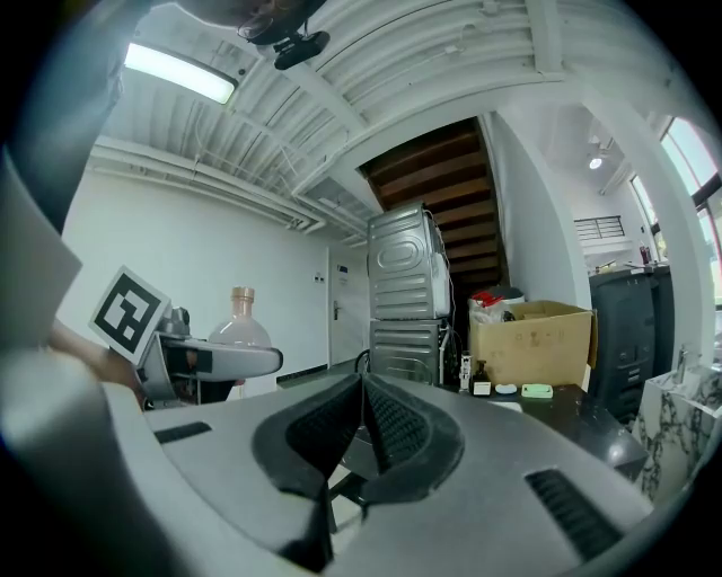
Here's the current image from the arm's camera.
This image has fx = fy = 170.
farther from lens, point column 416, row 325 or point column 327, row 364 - point column 327, row 364
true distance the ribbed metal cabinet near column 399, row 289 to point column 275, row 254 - 1.86 m
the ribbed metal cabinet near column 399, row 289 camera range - 1.15 m
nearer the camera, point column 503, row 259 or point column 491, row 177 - point column 491, row 177
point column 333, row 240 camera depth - 3.09 m
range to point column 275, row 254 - 2.19 m
